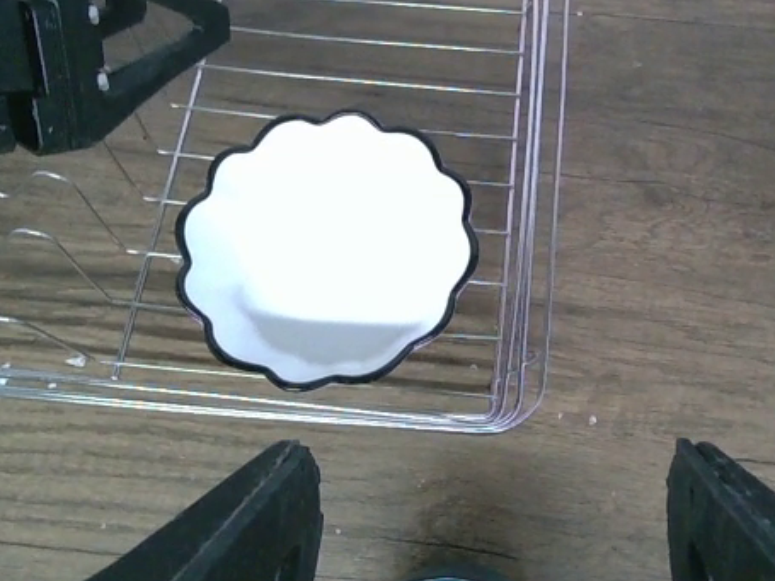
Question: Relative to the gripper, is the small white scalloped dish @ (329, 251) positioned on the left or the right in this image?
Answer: left

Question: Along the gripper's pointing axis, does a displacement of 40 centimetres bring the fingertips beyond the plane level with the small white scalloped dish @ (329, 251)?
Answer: yes

